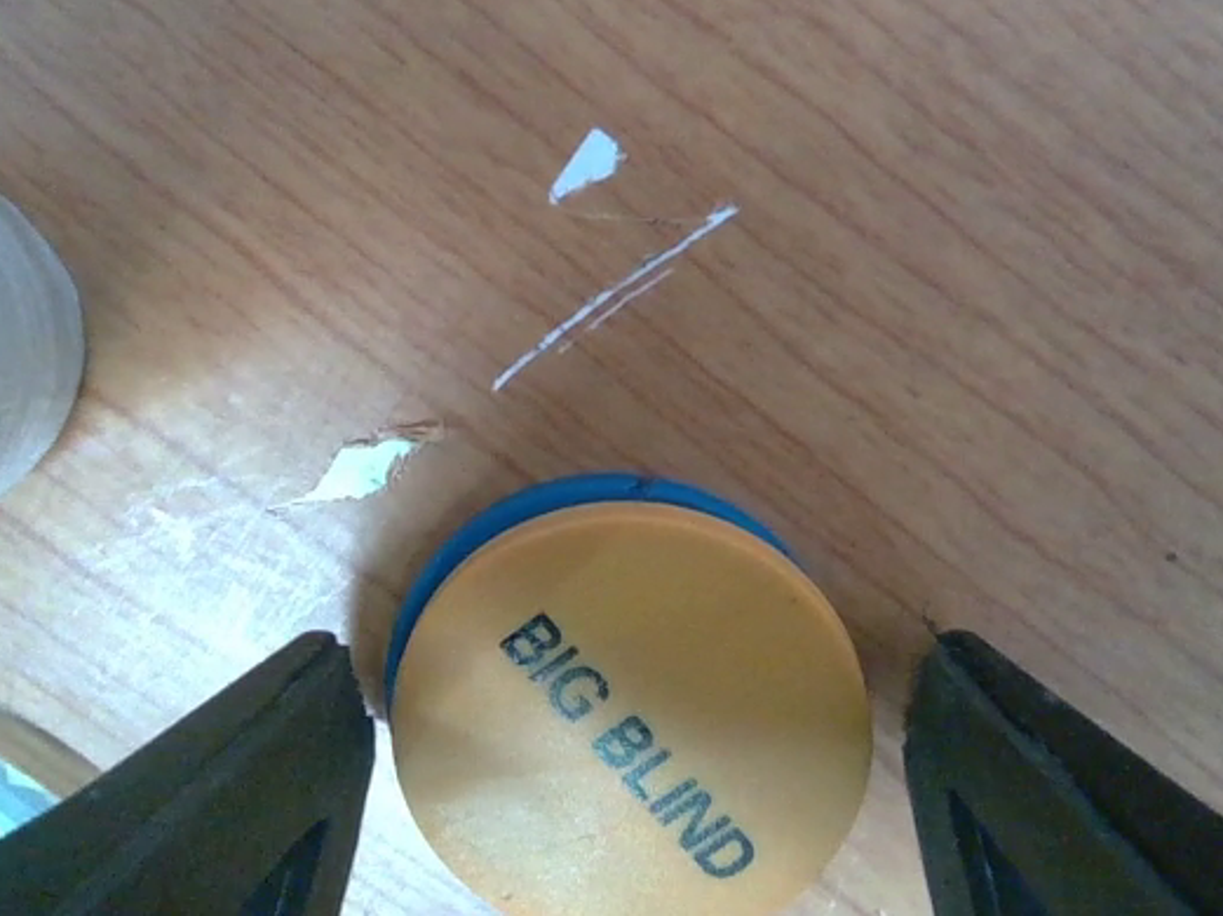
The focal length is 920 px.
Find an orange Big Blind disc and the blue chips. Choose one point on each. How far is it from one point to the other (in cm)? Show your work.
Orange Big Blind disc: at (627, 717), depth: about 9.0 cm
Blue chips: at (543, 499), depth: about 9.2 cm
Gap across the image: about 2.3 cm
Depth gap = 9.2 - 9.0 = 0.2 cm
Total distance = sqrt(gap across the image^2 + depth gap^2) = sqrt(2.3^2 + 0.2^2) = 2.3 cm
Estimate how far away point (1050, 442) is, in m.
0.091
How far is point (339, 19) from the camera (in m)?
0.087
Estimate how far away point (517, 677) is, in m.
0.090
